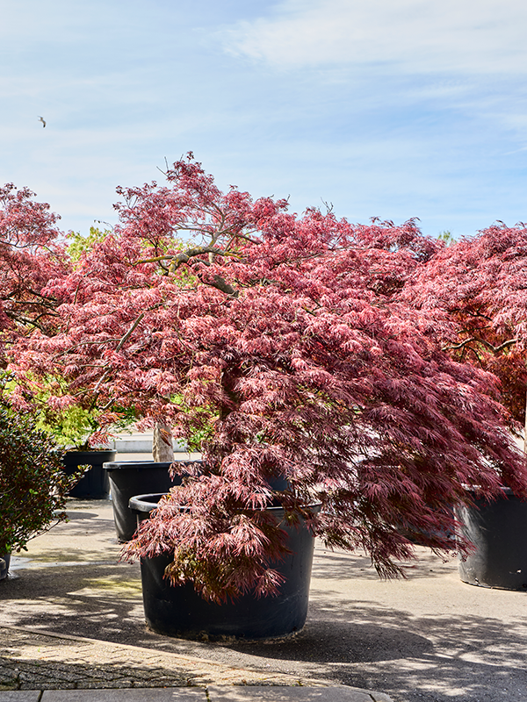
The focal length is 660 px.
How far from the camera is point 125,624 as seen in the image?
538 centimetres

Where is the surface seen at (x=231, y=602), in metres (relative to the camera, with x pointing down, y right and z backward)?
(1.85, -0.24, -4.88)

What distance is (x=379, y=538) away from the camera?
15.1 feet

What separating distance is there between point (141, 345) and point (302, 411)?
4.62ft

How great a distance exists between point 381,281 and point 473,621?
407 centimetres

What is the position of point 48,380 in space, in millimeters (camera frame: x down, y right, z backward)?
(288, -2105, -6504)

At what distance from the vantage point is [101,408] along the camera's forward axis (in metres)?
5.21

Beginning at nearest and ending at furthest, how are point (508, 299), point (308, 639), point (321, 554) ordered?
point (308, 639) → point (508, 299) → point (321, 554)

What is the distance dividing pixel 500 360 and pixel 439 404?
3.30 metres

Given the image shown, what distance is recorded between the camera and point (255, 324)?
4863 mm

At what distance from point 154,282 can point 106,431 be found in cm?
147

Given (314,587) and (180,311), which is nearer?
(180,311)

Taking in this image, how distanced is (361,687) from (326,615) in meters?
1.67

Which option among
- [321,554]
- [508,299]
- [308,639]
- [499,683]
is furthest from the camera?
[321,554]

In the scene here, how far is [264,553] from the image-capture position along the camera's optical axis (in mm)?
4398

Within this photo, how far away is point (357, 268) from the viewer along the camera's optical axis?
750cm

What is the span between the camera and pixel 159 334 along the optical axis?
4895 mm

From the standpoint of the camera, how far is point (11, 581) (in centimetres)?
677

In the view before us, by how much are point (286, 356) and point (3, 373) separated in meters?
2.62

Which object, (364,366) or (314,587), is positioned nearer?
(364,366)

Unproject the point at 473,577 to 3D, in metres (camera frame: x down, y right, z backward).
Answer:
(2.42, 2.24, -7.07)

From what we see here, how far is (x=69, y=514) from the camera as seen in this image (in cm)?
1148

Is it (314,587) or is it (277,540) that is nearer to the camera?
(277,540)
